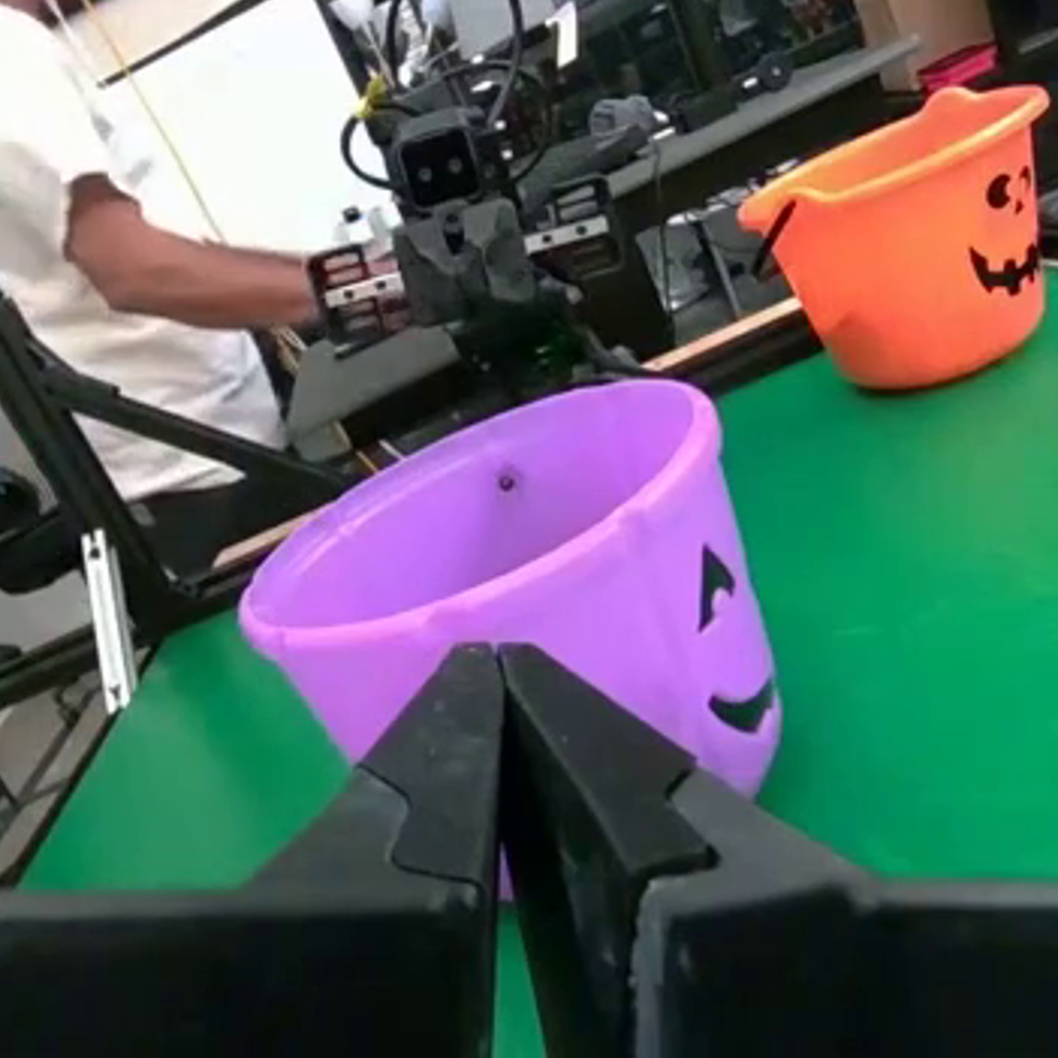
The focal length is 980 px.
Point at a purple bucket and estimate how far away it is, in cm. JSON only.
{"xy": [562, 483], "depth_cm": 41.7}
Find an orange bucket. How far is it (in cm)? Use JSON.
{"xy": [896, 224], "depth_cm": 52.1}
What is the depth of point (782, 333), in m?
0.776
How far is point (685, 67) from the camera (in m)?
1.495
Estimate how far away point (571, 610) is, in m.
0.270
